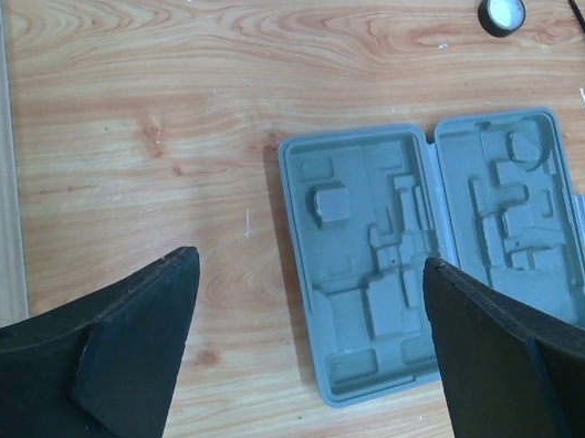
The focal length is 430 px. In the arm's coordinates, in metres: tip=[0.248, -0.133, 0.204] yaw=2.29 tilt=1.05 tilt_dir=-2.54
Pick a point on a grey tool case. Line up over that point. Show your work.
Grey tool case: at (383, 198)
Going straight down, the gripper lands at: (260, 269)
Error right in the image ≈ 0.095 m
Error up in the image ≈ 0.059 m
Image right, in the arm's axes = (cos(yaw), sin(yaw)) = (cos(2.29), sin(2.29)) = (-0.659, 0.752)
Image up, in the arm's axes = (-sin(yaw), cos(yaw)) = (-0.752, -0.659)
Move = error right × image right + error up × image up = 0.095 × (-0.659, 0.752) + 0.059 × (-0.752, -0.659) = (-0.107, 0.033) m
New position = tip + move = (0.248, -0.133) + (-0.107, 0.033) = (0.141, -0.100) m
Length of the move = √((-0.107)² + 0.033²) = 0.112 m
Lined up already (within 0.02 m)? 0.112 ≥ 0.02, so no
